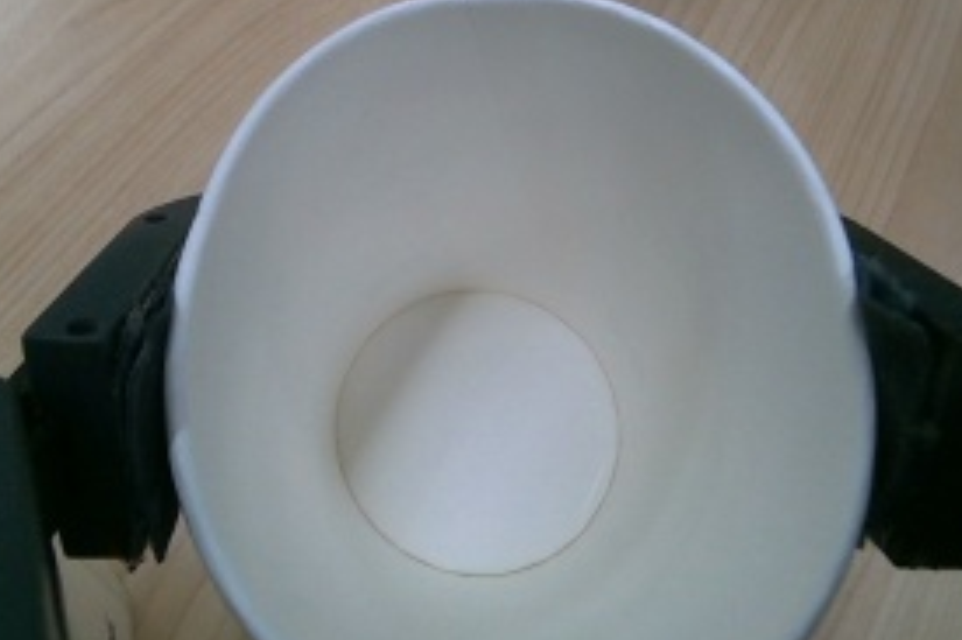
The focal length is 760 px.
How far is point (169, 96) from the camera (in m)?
0.202
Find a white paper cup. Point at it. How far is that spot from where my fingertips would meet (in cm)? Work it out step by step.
Where the fingertips would meet: pixel (470, 285), depth ~ 11.4 cm
White paper cup: pixel (522, 435), depth ~ 13.0 cm
Ahead = object depth - fingertip depth = 13.0 - 11.4 = 1.6 cm
Right of the fingertips ~ 1.0 cm
Down from the fingertips ~ 2.7 cm
Distance = sqrt(ahead**2 + right**2 + down**2) = sqrt(1.6**2 + 1.0**2 + 2.7**2) = 3.3 cm
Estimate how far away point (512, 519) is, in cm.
12.2
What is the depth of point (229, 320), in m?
0.083
